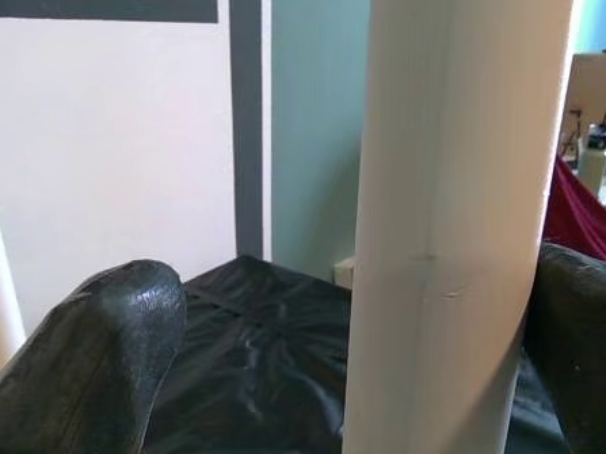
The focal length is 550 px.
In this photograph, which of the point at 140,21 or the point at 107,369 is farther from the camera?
the point at 140,21

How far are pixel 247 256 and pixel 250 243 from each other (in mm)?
27

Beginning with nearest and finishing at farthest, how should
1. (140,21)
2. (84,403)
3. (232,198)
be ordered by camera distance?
1. (84,403)
2. (140,21)
3. (232,198)

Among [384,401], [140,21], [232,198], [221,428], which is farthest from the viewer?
[232,198]

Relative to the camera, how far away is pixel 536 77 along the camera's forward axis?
0.252ft

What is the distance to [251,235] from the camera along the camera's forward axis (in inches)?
38.40

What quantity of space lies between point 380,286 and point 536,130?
32 millimetres

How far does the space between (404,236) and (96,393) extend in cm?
4.8

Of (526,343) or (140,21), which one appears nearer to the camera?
(526,343)

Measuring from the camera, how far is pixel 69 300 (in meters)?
0.074

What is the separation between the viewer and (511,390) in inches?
3.56

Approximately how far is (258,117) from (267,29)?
0.469 ft

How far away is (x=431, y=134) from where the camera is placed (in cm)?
7.9

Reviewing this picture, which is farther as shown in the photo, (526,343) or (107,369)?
(526,343)

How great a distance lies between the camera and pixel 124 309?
74 mm

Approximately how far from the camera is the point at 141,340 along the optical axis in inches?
3.03

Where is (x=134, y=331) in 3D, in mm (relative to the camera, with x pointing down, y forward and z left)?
(15, 75, 23)

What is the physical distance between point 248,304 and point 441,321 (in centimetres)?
74.1

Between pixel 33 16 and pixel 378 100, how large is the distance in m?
0.626

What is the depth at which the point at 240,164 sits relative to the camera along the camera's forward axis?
36.28 inches

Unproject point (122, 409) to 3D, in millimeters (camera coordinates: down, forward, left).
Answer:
(24, 70, 24)

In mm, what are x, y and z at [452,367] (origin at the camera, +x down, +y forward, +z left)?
(22, 83, -23)

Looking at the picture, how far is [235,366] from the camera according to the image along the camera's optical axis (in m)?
0.644
